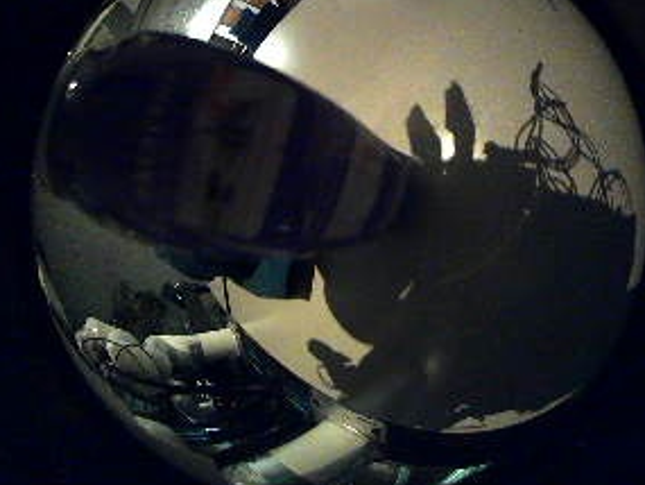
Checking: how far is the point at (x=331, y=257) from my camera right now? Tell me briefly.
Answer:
Around 13.3 cm.
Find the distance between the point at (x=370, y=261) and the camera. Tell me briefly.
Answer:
10.9 cm, roughly.
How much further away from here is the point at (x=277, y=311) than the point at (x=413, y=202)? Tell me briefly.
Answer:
It's 11.7 cm deeper.
